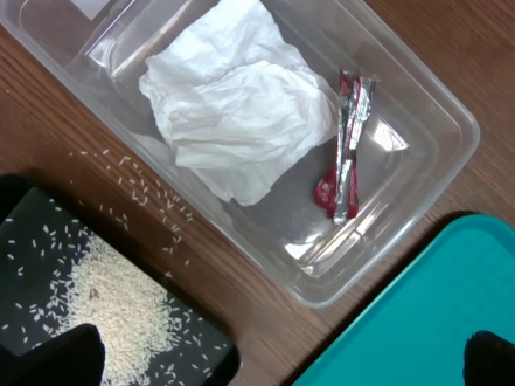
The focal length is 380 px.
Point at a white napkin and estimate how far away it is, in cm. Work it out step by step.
Pixel: (242, 101)
Edges: (179, 35), (288, 168)
Size in pixels = √((288 - 179)² + (168 - 35)²) = 172 px
Real size ≈ 15.6 cm
Distance = focal length · real size / size in pixels = 380 · 15.6 / 172 = 34.5 cm
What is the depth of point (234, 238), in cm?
27.1
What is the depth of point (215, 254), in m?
0.37
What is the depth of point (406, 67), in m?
0.28
